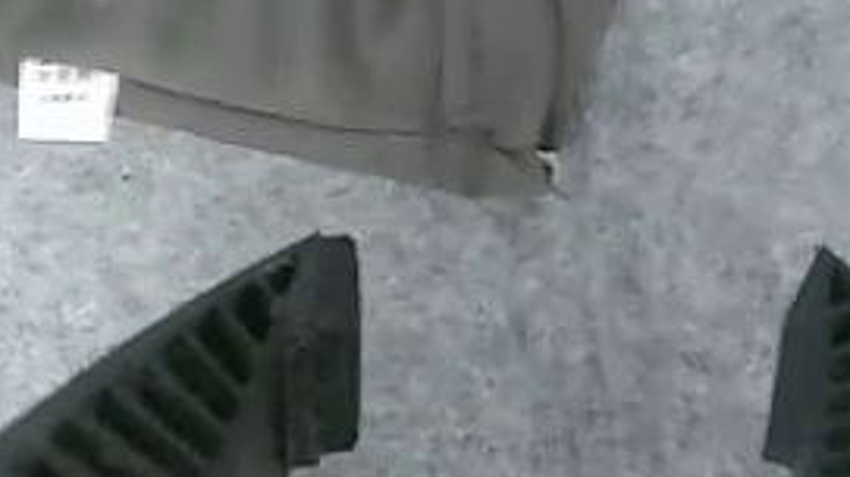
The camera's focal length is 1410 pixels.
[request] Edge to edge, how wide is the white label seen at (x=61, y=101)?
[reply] 1.7 cm
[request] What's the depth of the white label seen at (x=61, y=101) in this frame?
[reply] 24.4 cm
